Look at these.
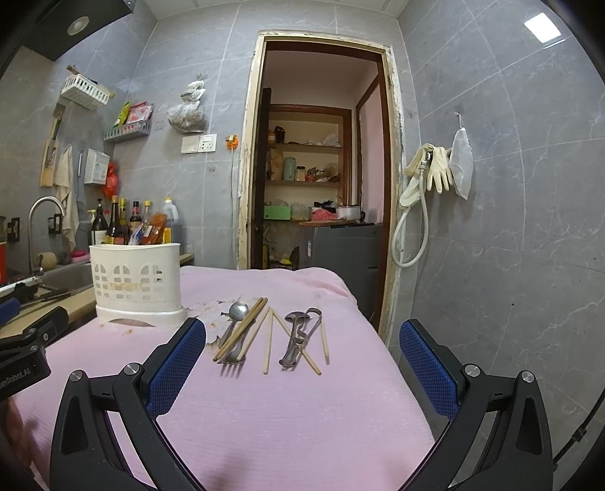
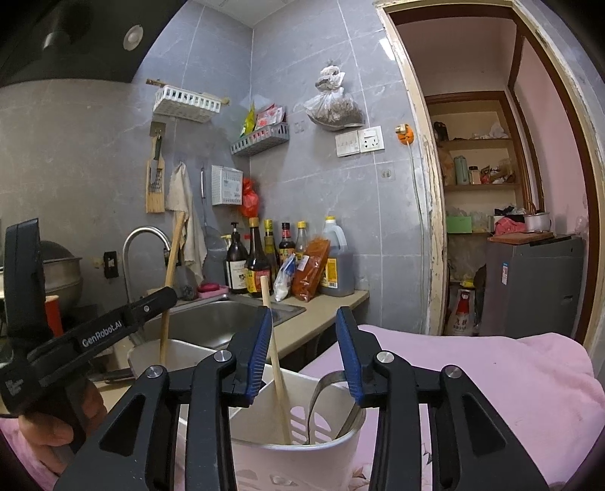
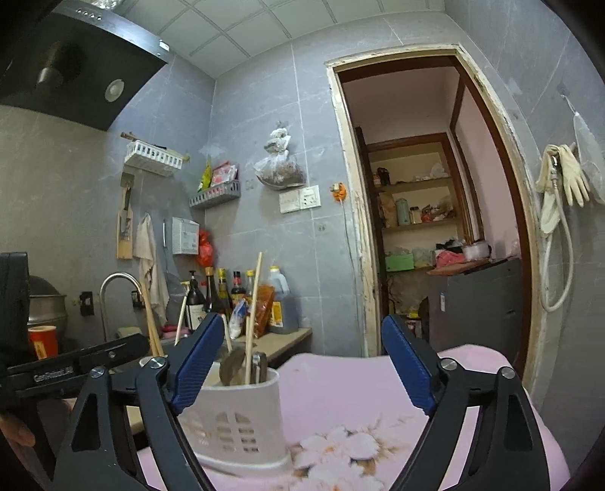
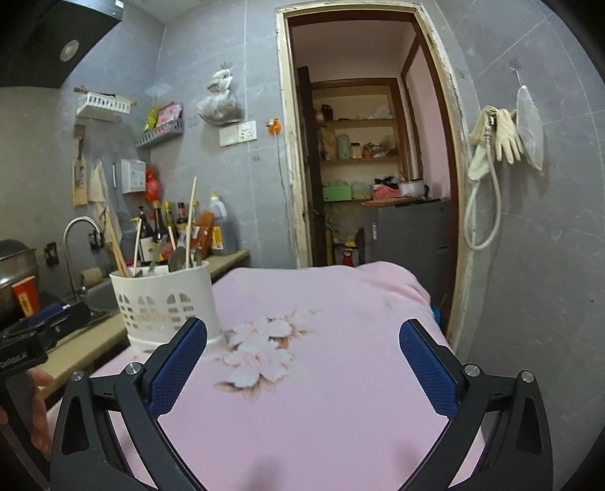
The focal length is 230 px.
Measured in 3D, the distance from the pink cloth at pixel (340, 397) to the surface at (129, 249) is 1060 mm.
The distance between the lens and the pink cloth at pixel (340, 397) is 207 mm.
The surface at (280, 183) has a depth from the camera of 894 mm.
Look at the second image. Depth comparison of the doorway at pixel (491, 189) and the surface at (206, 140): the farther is the doorway at pixel (491, 189).
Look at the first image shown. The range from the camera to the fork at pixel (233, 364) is 246 mm.
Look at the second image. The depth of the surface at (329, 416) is 122 mm.
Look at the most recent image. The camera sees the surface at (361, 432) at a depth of 156 mm.
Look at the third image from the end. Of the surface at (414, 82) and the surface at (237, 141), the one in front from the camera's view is the surface at (414, 82).
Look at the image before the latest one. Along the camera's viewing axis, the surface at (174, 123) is 936 mm out.
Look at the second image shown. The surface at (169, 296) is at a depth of 179 mm.
